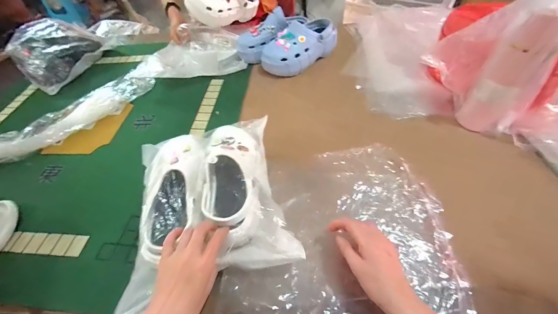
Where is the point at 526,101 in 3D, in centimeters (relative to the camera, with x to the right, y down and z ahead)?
(47.6, -10.8, 48.4)

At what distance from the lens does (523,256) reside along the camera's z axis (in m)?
0.433

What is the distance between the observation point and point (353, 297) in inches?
15.21

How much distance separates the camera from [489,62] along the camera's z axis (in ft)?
1.538

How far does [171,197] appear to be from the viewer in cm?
41.0

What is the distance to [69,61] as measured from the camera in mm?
811

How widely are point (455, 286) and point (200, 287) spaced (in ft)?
1.208

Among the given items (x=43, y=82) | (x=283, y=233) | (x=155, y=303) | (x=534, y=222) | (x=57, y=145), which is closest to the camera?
(x=155, y=303)

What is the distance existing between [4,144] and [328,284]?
0.810 m

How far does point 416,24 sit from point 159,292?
919 mm

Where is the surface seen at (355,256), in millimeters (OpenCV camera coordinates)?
(105, 136, 344)

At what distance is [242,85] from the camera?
742 millimetres

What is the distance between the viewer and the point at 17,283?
46.7 centimetres

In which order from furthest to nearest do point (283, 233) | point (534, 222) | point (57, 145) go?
point (57, 145), point (534, 222), point (283, 233)

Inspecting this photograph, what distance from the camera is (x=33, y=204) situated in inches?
21.65

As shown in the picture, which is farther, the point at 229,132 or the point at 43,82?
the point at 43,82

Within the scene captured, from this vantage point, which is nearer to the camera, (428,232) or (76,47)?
(428,232)

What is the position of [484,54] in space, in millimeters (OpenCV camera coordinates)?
(383, -192, 470)

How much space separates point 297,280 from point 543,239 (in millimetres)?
422

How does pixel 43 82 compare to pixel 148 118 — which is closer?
pixel 148 118

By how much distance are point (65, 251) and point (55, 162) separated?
0.263 m

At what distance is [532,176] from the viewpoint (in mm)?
477

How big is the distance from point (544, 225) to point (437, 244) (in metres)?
0.200
